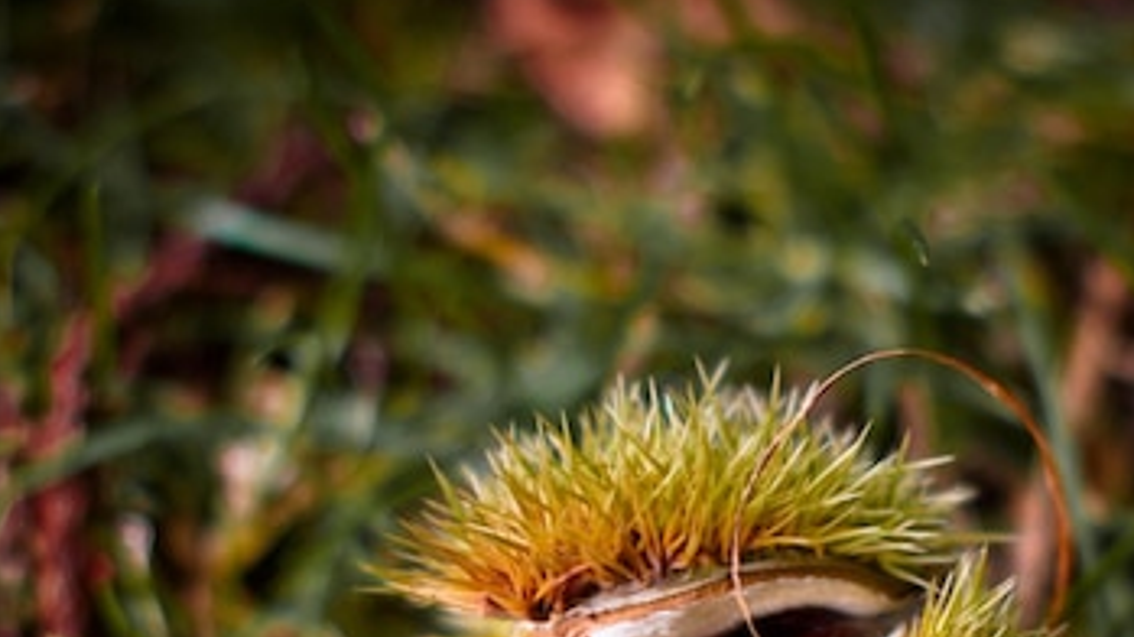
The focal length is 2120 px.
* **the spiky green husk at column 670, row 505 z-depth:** 0.201 meters.
